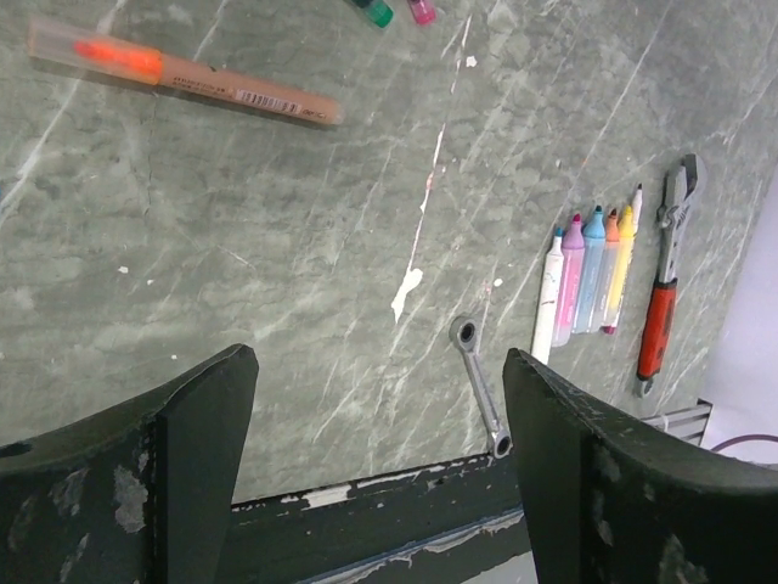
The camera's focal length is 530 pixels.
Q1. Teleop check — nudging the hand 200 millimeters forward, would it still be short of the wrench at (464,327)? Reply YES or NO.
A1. NO.

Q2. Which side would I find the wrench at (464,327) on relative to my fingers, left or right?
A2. The answer is right.

